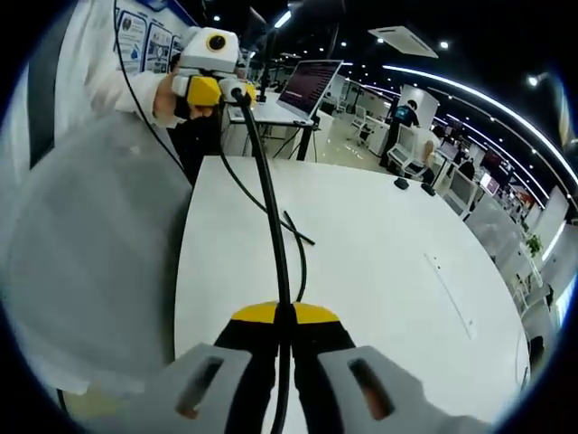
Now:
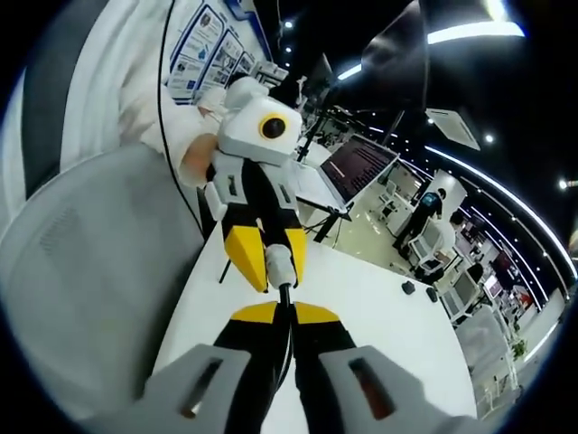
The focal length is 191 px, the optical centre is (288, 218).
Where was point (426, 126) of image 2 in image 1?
[377, 46]
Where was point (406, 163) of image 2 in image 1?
[370, 87]
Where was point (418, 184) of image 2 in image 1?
[388, 105]
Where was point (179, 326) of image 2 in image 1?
[188, 256]
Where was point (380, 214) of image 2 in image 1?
[358, 139]
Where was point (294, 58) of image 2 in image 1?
[225, 23]
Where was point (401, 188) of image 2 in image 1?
[372, 112]
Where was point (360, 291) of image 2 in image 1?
[353, 190]
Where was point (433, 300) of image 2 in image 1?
[432, 194]
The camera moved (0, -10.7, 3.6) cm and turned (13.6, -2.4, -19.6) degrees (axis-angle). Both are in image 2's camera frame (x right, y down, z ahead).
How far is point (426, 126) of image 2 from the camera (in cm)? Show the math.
Same point in image 1: (377, 46)
Lens distortion: too large to triangulate
Depth by eye ~ 329.9 cm
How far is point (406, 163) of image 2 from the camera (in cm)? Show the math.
Same point in image 1: (370, 87)
Lens distortion: too large to triangulate
Depth by eye ~ 512.7 cm
